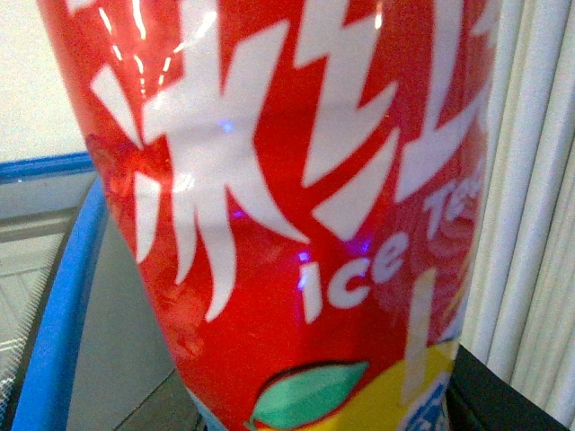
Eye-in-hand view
(1) Quick sanity check: point (269, 416) more than 10 cm out from the camera? Answer yes or no.
Solution: No
(2) Distance from camera: which is greater, point (538, 412) or point (522, 342)?
Solution: point (522, 342)
(3) Need the farther of point (295, 206) and point (508, 231) from the camera.
Solution: point (508, 231)
(4) How far is point (397, 278) from where the picture was taken? In centimetres, please. Leave out the unit.
Solution: 6.0
(5) From the camera, how far is point (206, 118)? In centimetres, please. Leave out the unit.
Solution: 5.2
(6) Quick check: how far is point (206, 118) from point (397, 278)? In centimetres, please. Leave out the unit.
Solution: 4.0
